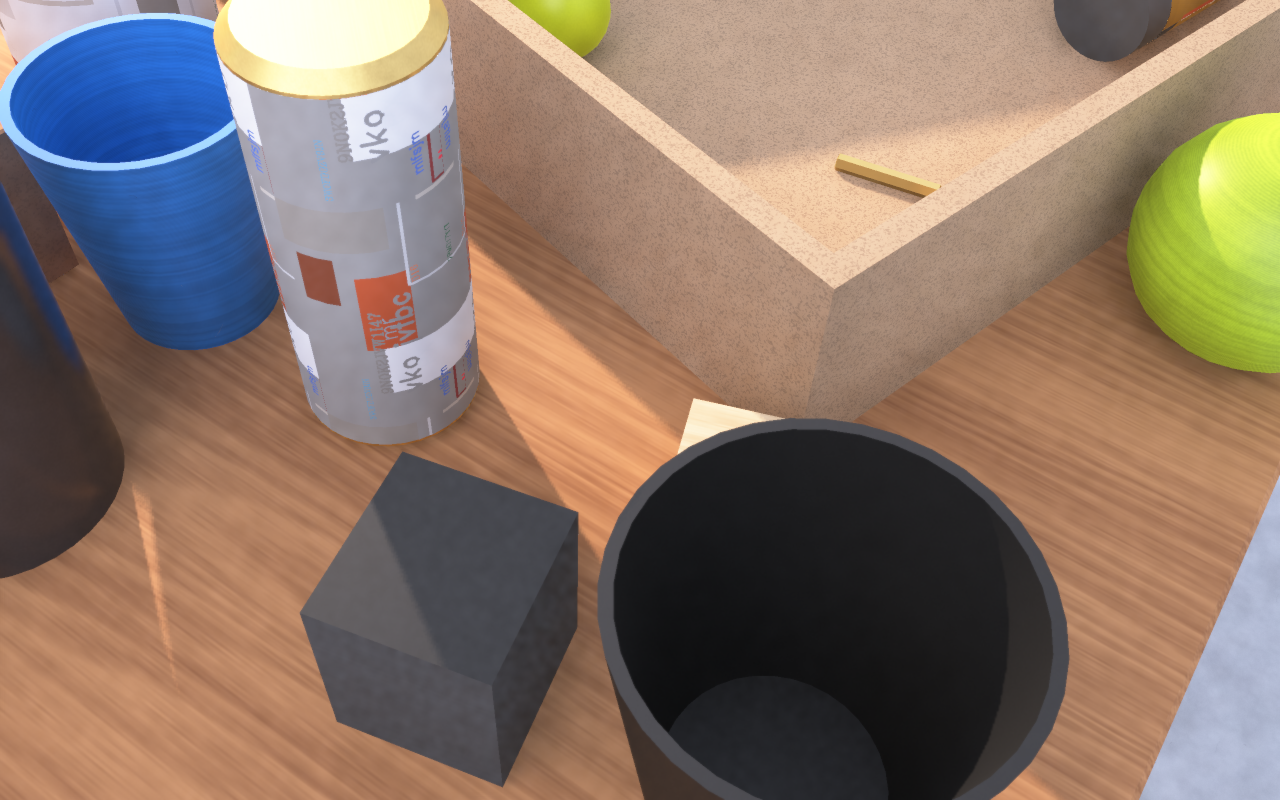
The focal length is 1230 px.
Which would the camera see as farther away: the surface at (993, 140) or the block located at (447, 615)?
The surface at (993, 140).
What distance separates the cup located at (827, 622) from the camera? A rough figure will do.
12 inches.
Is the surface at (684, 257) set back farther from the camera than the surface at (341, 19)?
Yes.
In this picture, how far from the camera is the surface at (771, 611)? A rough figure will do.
12 inches.
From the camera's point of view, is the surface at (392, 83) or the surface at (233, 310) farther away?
The surface at (233, 310).
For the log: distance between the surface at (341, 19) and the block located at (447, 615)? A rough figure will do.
5 inches.
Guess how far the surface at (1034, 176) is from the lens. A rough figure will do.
14 inches.
